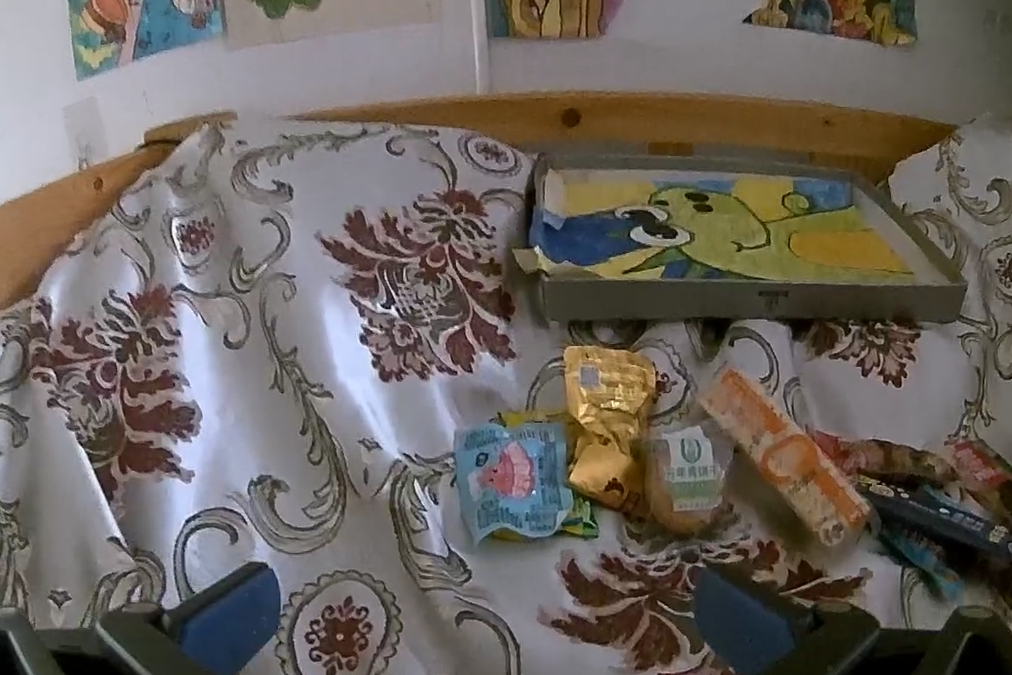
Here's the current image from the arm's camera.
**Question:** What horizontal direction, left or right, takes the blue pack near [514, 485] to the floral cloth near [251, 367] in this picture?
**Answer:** Left

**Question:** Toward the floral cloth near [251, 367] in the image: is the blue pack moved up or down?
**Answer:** Up

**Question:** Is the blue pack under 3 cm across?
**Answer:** No

